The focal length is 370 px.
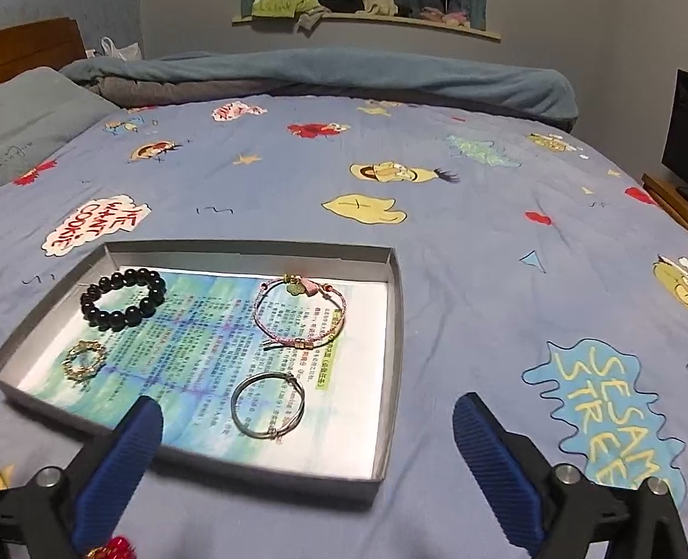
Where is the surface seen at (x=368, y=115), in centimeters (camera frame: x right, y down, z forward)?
(6.7, -40.1, 83.5)

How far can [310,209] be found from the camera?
429mm

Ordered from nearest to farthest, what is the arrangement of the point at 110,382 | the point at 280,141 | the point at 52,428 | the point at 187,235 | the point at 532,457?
the point at 532,457
the point at 52,428
the point at 110,382
the point at 187,235
the point at 280,141

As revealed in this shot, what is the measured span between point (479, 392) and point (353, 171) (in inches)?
15.52

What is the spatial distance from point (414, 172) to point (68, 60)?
5.735 feet

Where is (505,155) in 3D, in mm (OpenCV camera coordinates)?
(317, -242, 637)

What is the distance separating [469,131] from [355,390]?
2.416 ft

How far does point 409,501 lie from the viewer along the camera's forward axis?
0.537ft

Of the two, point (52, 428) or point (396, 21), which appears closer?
point (52, 428)

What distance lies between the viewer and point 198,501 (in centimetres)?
15.6

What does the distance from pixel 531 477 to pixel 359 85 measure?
1142mm

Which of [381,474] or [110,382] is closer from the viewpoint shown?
[381,474]

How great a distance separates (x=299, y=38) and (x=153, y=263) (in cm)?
213.2

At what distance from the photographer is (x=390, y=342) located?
0.24m

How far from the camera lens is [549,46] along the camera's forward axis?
1.69m

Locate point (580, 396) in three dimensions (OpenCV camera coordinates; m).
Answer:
(0.173, 0.080, 0.215)

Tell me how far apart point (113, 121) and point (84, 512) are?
3.758 feet

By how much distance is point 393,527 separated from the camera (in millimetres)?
151

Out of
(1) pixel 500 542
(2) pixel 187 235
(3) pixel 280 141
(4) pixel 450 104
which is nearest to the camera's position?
(1) pixel 500 542

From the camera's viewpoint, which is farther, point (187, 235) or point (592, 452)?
point (187, 235)

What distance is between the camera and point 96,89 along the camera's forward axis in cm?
98.9

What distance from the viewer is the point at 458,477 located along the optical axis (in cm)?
17.5

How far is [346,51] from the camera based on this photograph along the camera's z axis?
3.351 feet
